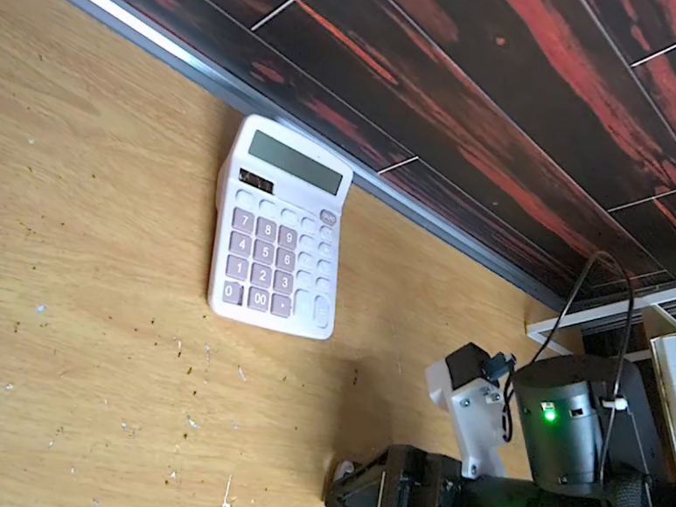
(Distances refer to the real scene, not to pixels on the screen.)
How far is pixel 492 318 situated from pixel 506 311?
49mm

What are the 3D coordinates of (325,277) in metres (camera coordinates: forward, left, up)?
(0.501, 0.009, -0.018)

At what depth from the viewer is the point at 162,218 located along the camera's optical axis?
42.1 centimetres

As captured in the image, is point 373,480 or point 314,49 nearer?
point 373,480

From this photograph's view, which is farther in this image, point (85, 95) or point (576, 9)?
point (576, 9)

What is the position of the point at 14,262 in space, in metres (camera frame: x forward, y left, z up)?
(0.341, 0.182, -0.004)

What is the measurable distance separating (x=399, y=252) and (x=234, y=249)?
243 millimetres

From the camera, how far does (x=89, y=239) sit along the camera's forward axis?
377 mm

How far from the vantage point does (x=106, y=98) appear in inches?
16.32

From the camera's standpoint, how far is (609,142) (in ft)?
1.898

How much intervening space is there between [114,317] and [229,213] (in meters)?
0.108

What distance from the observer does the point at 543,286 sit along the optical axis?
88.0 cm

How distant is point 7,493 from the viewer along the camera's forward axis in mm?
310

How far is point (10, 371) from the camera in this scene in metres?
0.325

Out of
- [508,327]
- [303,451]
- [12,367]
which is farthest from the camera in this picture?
[508,327]

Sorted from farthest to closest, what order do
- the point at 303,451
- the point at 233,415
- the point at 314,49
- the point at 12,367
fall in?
the point at 314,49, the point at 303,451, the point at 233,415, the point at 12,367

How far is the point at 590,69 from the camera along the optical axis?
49.0 cm

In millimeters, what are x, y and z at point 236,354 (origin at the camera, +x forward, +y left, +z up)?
(437, 72, -68)

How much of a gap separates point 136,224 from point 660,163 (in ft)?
1.722

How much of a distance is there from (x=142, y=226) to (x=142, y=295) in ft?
0.150

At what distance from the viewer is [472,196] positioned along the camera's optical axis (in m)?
0.680

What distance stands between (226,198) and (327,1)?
163mm
